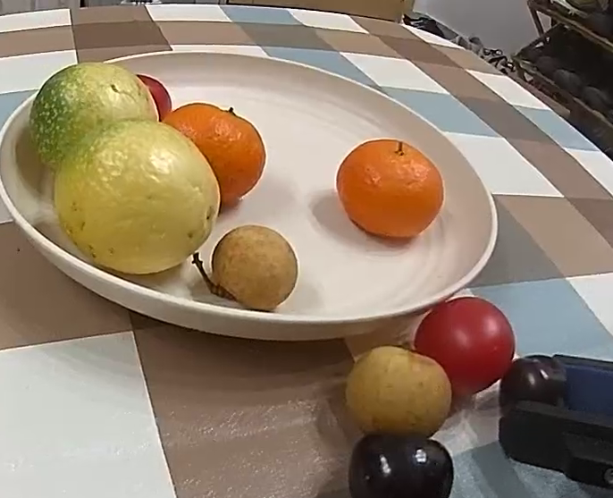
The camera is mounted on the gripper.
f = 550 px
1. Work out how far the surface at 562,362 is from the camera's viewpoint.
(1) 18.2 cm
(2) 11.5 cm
(1) 18.2 cm
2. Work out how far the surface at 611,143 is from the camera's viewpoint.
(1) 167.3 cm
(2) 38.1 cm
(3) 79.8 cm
(1) 167.3 cm
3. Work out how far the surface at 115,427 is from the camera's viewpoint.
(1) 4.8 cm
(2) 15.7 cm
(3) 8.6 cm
(2) 15.7 cm
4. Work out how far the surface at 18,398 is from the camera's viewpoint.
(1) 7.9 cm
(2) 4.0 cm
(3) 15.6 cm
(3) 15.6 cm
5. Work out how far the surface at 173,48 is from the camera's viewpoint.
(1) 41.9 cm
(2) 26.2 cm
(1) 41.9 cm
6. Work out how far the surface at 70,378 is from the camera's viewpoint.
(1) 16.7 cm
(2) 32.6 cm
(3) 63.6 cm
(1) 16.7 cm
